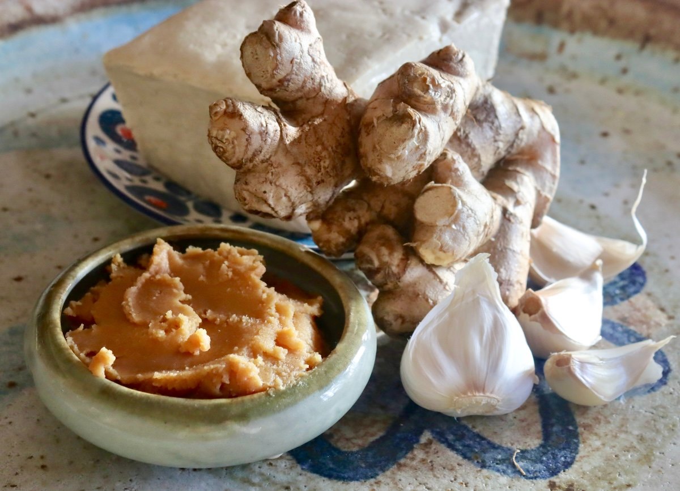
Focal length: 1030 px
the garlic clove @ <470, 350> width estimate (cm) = 3.5
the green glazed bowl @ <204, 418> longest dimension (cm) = 8.4
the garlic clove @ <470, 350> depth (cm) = 28.1
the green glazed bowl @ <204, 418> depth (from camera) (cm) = 24.4
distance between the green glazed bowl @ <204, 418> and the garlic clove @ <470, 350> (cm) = 7.8
